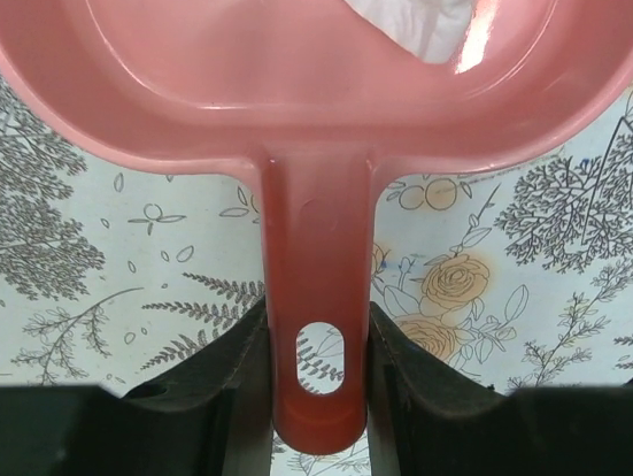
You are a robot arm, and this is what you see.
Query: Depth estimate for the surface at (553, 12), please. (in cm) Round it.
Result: Close to 11 cm.
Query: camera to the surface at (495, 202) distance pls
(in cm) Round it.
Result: About 16 cm.
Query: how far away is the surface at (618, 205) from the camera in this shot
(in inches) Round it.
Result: It's roughly 6 in from the lens.
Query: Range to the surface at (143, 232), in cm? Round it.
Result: Estimated at 17 cm.
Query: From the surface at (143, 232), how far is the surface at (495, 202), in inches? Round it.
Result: I get 5 in.
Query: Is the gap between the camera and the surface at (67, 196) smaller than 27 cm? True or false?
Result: True
